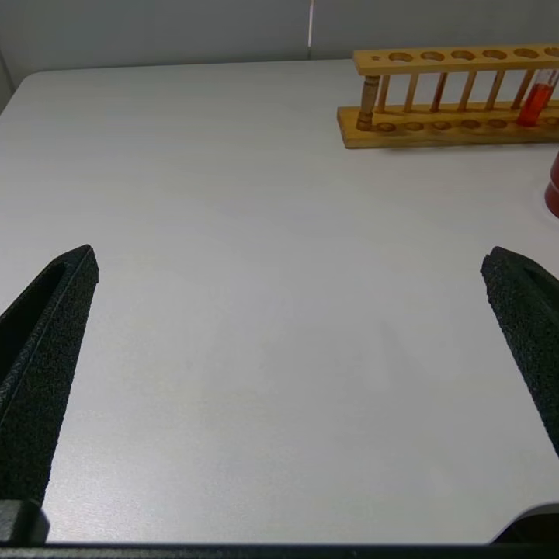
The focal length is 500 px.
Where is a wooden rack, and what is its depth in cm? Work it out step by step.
Location: (380, 125)
Edge pixels: (460, 48), (463, 144)
Apparent span = √((463 - 460)² + (144 - 48)²) = 96 px
Physical span ≈ 7.9 cm
Depth = focal length × physical span / apparent span = 500 × 7.9 / 96 = 41.1 cm
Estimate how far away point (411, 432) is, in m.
0.257
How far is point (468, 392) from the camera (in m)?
0.273
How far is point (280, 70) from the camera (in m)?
0.543
